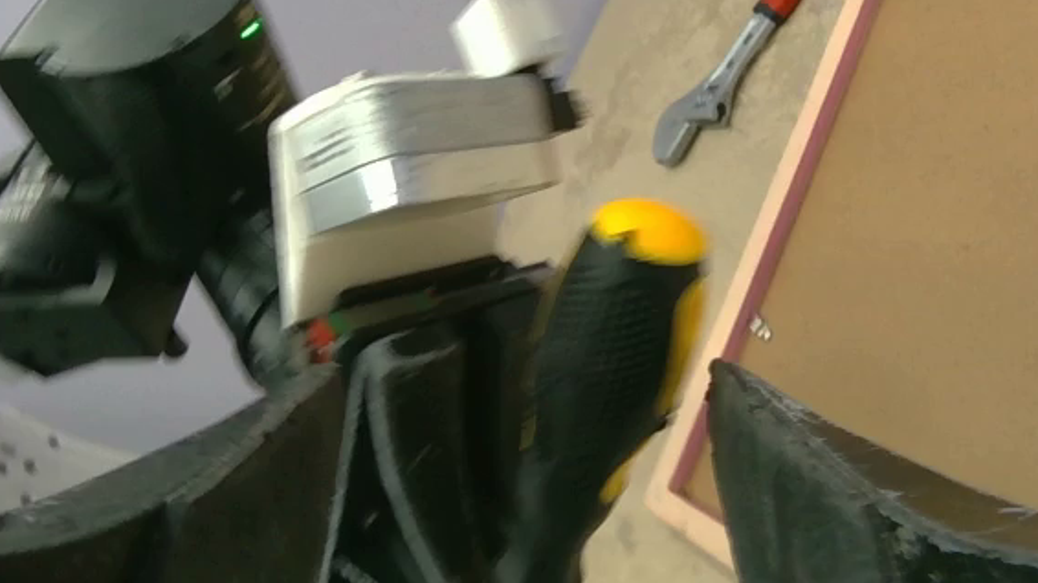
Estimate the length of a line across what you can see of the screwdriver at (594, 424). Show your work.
Real span ≈ 2.5 cm
Edge pixels: (527, 403), (646, 440)
Span in pixels = sqrt((646 - 527)^2 + (440 - 403)^2) = 125 px
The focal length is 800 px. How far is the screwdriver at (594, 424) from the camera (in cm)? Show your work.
Distance from the camera = focal length * real span / span in pixels = 800 * 2.5 / 125 = 16.0 cm
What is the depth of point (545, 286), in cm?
21.4
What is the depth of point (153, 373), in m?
0.748
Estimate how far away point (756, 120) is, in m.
0.509
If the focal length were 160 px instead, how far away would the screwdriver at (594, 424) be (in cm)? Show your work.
Distance from the camera = focal length * real span / span in pixels = 160 * 2.5 / 125 = 3.2 cm
